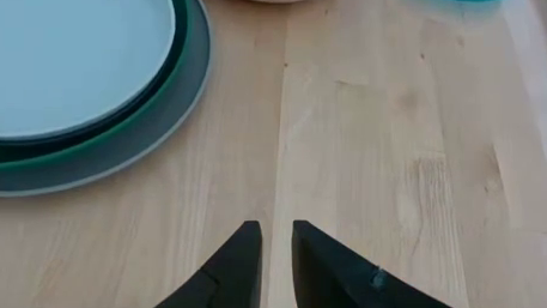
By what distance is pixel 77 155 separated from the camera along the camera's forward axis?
23.0 centimetres

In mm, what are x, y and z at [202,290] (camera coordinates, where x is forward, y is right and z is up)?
(64, -12, -23)

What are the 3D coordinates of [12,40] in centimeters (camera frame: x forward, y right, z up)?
(27.1, -19.3, 8.5)

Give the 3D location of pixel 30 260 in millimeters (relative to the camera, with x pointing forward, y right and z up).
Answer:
(222, -150, -66)

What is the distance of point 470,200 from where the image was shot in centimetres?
31.7

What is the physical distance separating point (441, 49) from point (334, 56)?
11.4 cm

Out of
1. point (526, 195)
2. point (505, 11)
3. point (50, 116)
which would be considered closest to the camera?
point (50, 116)

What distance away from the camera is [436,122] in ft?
1.145

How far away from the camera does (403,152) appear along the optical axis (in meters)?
0.326

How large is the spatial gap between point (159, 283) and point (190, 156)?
0.092 metres

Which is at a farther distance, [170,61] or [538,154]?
[538,154]

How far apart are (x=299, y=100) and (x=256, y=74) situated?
42 mm

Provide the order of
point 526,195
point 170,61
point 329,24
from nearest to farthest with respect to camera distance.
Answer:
1. point 170,61
2. point 526,195
3. point 329,24

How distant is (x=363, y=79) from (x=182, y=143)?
173 millimetres

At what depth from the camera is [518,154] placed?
0.351 metres

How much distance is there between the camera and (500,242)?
304 mm

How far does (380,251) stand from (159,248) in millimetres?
153

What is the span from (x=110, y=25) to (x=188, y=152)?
0.118 metres

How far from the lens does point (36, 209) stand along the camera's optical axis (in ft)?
0.771

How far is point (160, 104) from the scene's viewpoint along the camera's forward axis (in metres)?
0.267

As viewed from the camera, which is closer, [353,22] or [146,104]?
[146,104]

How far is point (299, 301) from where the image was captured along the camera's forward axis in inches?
3.70
